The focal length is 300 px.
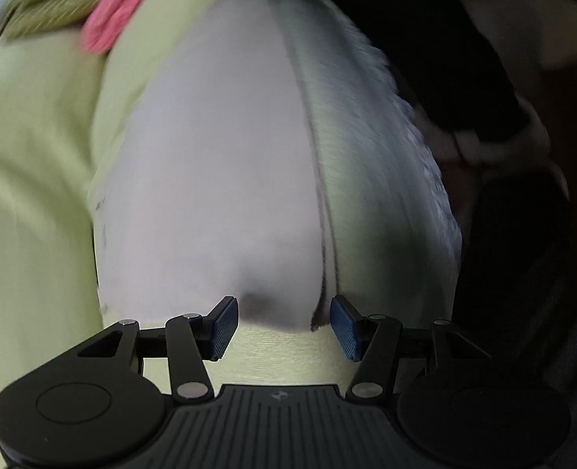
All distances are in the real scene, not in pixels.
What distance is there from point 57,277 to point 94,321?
0.118 meters

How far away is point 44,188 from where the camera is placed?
1.553 ft

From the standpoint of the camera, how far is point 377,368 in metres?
0.069

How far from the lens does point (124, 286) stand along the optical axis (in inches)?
13.29

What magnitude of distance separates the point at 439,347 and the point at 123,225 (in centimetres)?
36.7

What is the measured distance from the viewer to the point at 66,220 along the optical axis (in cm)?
50.3

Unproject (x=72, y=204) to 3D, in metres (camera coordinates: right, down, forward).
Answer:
(-0.483, -0.069, 0.532)

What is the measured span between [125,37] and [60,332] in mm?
614

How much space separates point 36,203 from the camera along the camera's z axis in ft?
1.460

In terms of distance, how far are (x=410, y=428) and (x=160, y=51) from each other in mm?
463

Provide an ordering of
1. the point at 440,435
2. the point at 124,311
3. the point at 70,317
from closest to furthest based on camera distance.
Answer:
the point at 440,435 → the point at 124,311 → the point at 70,317

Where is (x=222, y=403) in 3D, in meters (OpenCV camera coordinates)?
(-0.014, 0.037, 0.056)

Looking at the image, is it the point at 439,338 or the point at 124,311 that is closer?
the point at 439,338

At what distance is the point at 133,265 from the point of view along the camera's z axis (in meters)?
0.310

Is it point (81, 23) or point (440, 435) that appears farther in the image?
point (81, 23)

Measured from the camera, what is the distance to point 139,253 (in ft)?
0.964

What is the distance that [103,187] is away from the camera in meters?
0.449
